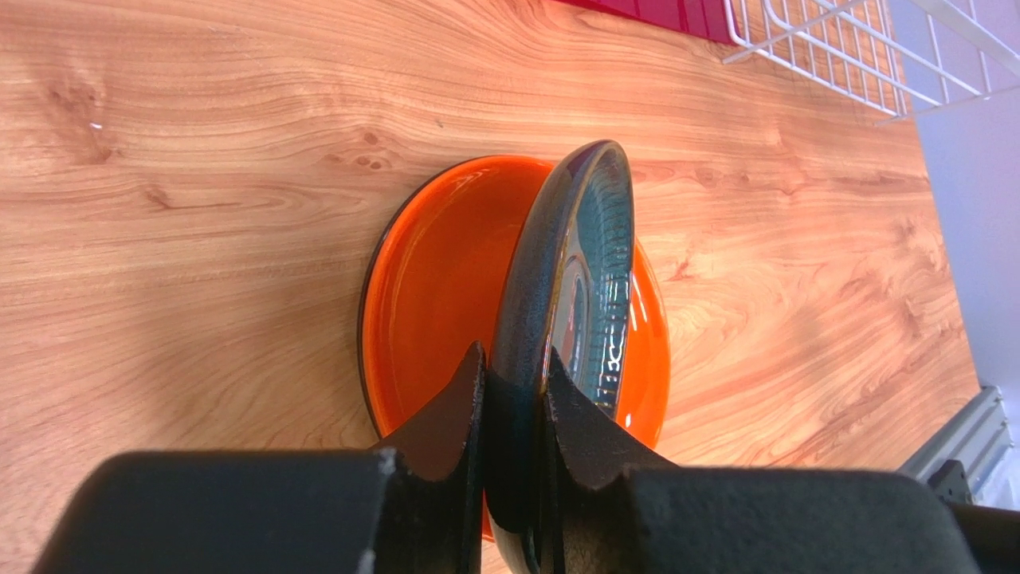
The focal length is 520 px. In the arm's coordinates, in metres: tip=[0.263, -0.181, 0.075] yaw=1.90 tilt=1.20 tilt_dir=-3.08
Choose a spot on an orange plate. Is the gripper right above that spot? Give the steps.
Orange plate: pixel (443, 288)
Spot straight below the gripper: (438, 370)
Error right in the image ~ 0.000 m
Error up in the image ~ 0.031 m
Image right, in the arm's axes = (cos(yaw), sin(yaw)) = (cos(1.90), sin(1.90)) = (-0.323, 0.946)
Image up, in the arm's axes = (-sin(yaw), cos(yaw)) = (-0.946, -0.323)
Move = error right * image right + error up * image up = 0.000 * (-0.323, 0.946) + 0.031 * (-0.946, -0.323) = (-0.029, -0.010) m
Goal = tip + move = (0.263, -0.181) + (-0.029, -0.010) = (0.234, -0.191) m
Length of the move = sqrt((-0.029)**2 + (-0.010)**2) = 0.031 m
Lined up (within 0.02 m)? 0.031 >= 0.02, so no
